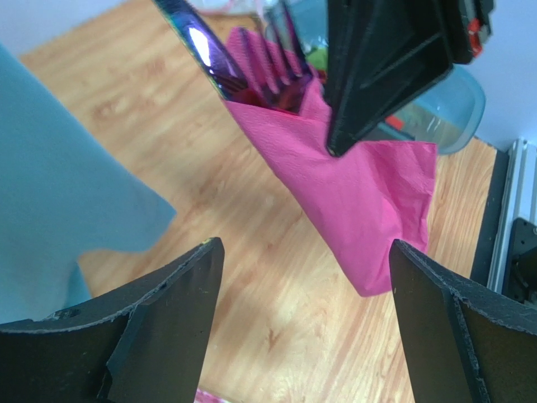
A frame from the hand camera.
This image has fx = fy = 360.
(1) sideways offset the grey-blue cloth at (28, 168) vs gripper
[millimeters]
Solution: left by 136 mm
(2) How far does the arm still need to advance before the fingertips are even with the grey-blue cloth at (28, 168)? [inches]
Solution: 1.7 in
